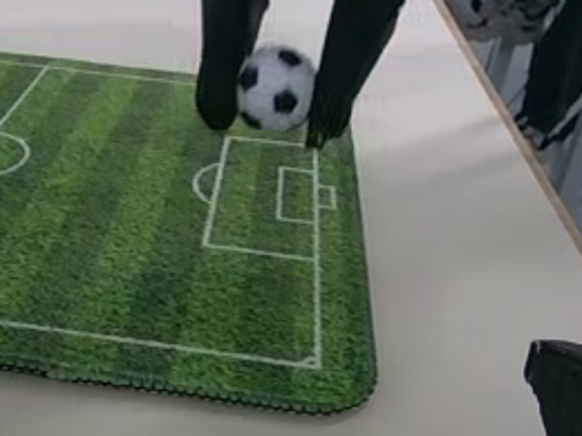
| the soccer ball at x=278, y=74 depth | 25 centimeters. |
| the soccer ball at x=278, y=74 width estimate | 2 centimeters. |
